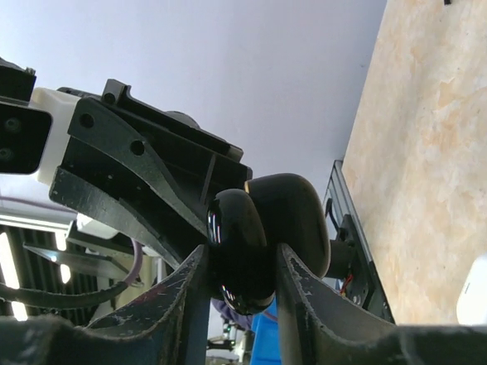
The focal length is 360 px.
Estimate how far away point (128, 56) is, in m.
0.74
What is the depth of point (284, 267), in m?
0.12
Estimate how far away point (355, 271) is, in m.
0.55
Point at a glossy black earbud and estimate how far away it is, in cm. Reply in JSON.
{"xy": [242, 262], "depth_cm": 13.7}
